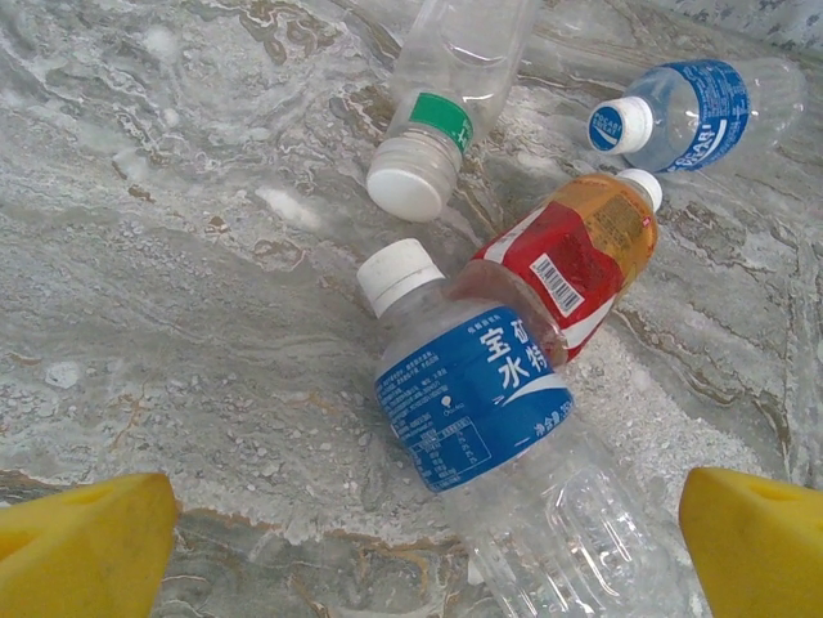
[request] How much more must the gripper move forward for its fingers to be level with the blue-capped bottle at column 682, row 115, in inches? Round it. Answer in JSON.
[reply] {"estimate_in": 9}
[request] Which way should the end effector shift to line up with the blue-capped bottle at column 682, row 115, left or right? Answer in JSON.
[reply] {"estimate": "right"}
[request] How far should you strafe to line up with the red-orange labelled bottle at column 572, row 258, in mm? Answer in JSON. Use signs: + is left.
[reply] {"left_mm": -60}
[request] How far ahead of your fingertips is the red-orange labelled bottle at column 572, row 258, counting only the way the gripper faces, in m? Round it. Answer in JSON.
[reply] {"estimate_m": 0.13}
